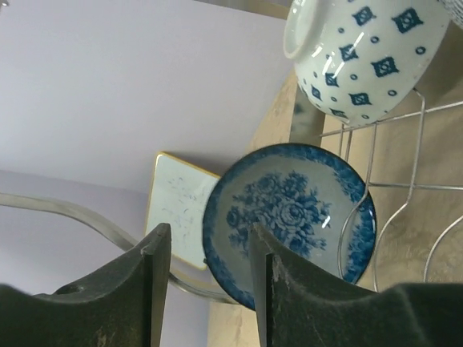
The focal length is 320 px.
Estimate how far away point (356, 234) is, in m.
0.22
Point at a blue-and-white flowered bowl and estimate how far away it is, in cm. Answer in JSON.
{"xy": [360, 52], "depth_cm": 17.6}
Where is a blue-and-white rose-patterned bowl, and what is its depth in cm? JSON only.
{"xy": [296, 188], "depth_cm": 23.0}
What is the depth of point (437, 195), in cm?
20.6
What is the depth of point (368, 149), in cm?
28.5
